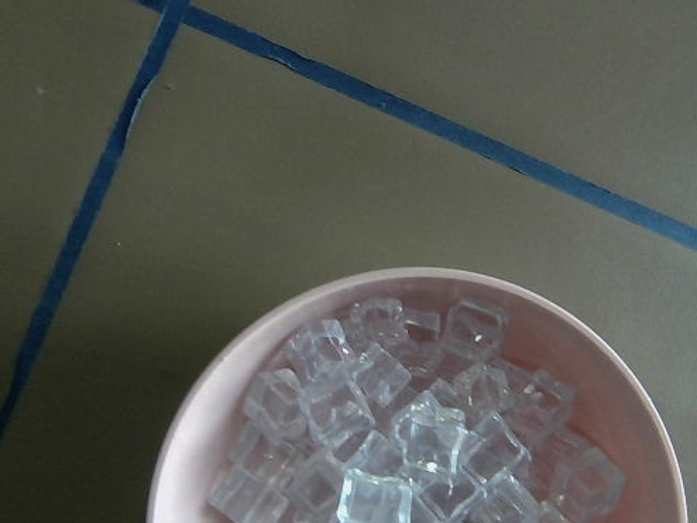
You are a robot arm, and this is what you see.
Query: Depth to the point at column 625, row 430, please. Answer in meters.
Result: 0.260 m.
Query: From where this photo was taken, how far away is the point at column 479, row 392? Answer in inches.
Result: 11.2 in.
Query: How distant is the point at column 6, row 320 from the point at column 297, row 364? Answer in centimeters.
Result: 16.2 cm.
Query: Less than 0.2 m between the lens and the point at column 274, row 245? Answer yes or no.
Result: No.
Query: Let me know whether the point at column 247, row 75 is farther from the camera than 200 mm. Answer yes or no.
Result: Yes.
